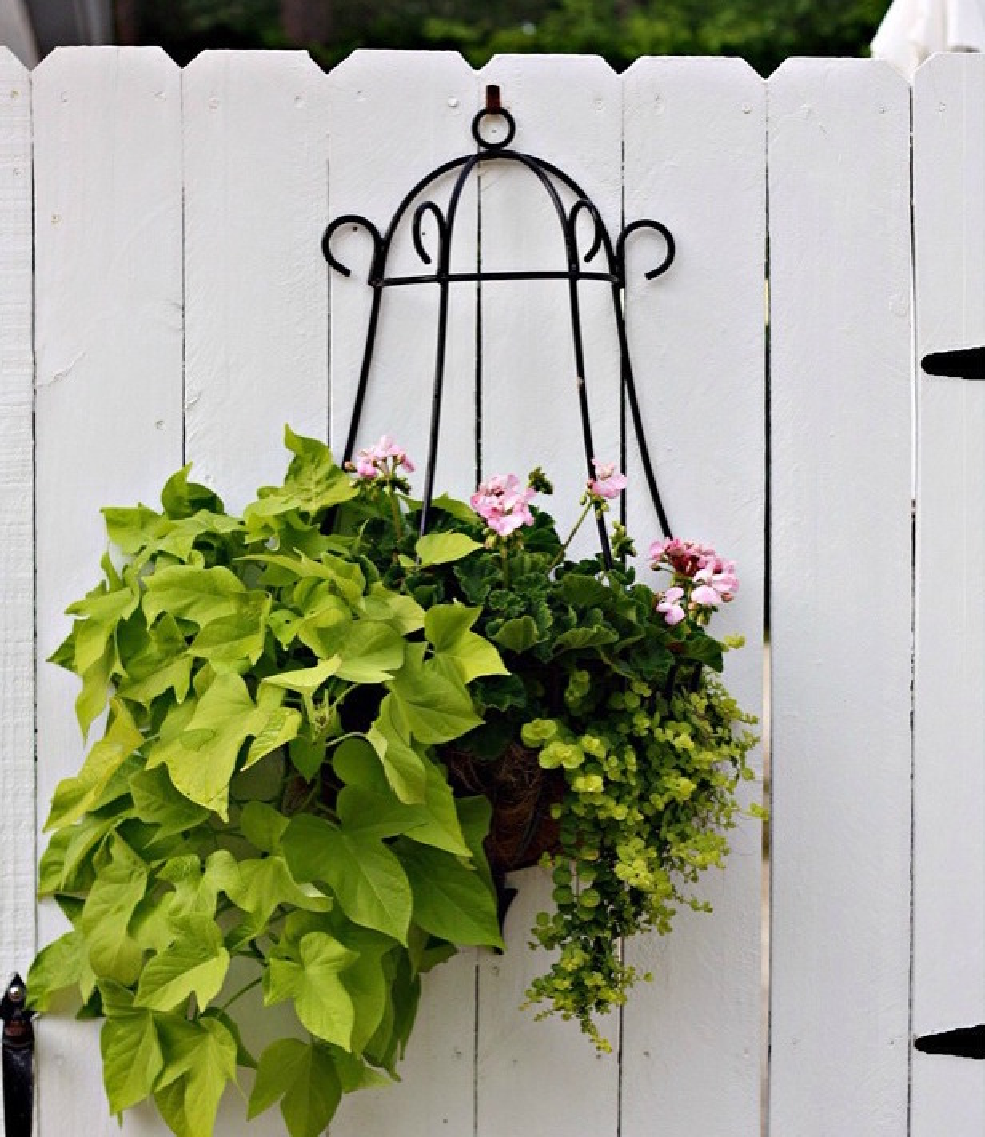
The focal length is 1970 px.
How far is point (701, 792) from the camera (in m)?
1.729
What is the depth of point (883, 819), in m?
1.892
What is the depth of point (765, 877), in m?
1.898
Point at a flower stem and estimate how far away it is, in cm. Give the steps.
Pixel: (571, 534)
Edges: (549, 571), (592, 498)
Size in pixels = √((592 − 549)² + (571 − 498)²) = 85 px
Physical size ≈ 7.4 cm
Distance = focal length × physical size ÷ size in pixels = 1970 × 7.4 ÷ 85 = 171.5 cm
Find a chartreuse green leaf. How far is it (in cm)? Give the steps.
Pixel: (114, 913)
Edges: (111, 977), (117, 833)
Size in pixels = √((117 − 111)² + (977 − 833)²) = 144 px
Physical size ≈ 12.3 cm
Distance = focal length × physical size ÷ size in pixels = 1970 × 12.3 ÷ 144 = 168.3 cm
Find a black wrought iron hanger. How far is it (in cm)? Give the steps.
Pixel: (450, 279)
Edges: (430, 173), (667, 534)
Size in pixels = √((667 − 430)² + (534 − 173)²) = 432 px
Physical size ≈ 41.1 cm
Distance = focal length × physical size ÷ size in pixels = 1970 × 41.1 ÷ 432 = 187.4 cm
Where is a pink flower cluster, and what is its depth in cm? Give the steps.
Pixel: (693, 578)
Edges: (650, 549), (728, 600)
Size in pixels = √((728 − 650)² + (600 − 549)²) = 93 px
Physical size ≈ 8.3 cm
Distance = focal length × physical size ÷ size in pixels = 1970 × 8.3 ÷ 93 = 175.8 cm
